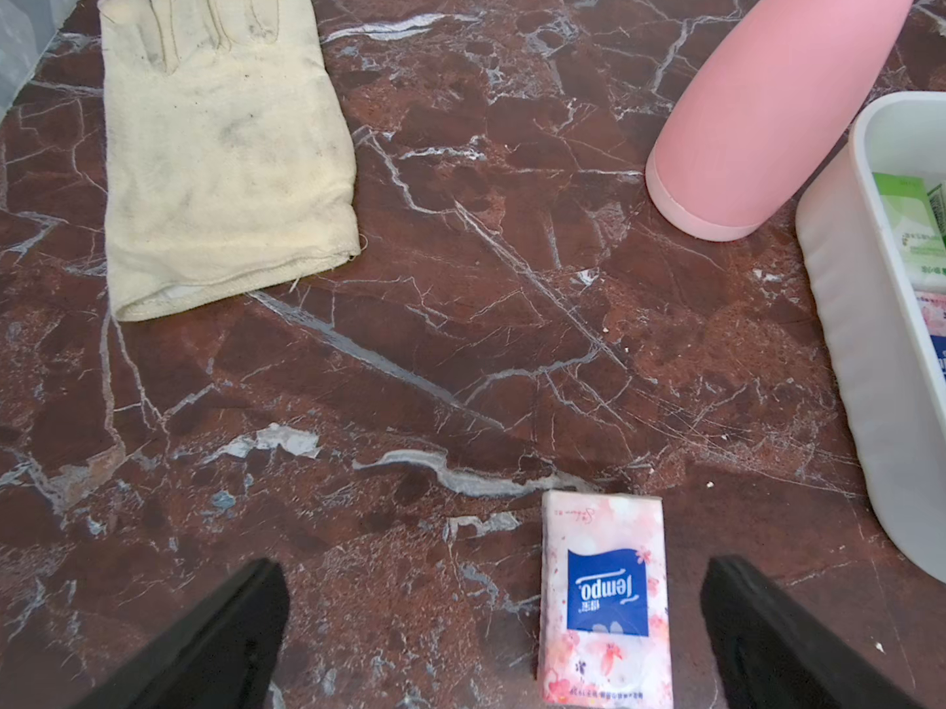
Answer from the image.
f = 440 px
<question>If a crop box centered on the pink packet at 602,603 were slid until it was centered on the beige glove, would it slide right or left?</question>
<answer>left</answer>
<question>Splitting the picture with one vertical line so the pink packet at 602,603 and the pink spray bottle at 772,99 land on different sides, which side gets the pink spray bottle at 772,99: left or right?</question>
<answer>right</answer>
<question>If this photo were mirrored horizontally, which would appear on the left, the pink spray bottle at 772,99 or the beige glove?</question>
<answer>the pink spray bottle</answer>
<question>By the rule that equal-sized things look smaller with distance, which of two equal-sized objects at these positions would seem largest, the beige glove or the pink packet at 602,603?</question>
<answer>the pink packet</answer>
